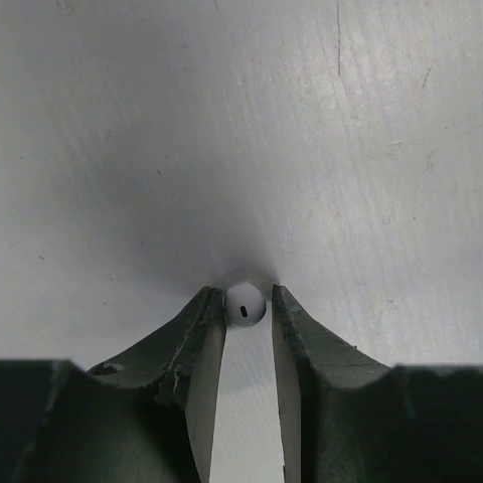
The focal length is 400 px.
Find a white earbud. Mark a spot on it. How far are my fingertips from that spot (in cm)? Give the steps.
Where the fingertips would meet: pixel (246, 293), depth ≈ 14.9 cm
White earbud: pixel (244, 299), depth ≈ 14.3 cm
Ahead = object depth - fingertip depth = 14.3 - 14.9 = -0.6 cm
Right of the fingertips ≈ -0.1 cm
Down from the fingertips ≈ 0.1 cm
Straight-line distance = √(ahead² + right² + down²) = √((-0.6)² + (-0.1)² + 0.1²) = 0.6 cm
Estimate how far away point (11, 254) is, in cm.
14.2
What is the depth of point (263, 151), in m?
0.13
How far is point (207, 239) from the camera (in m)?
0.14
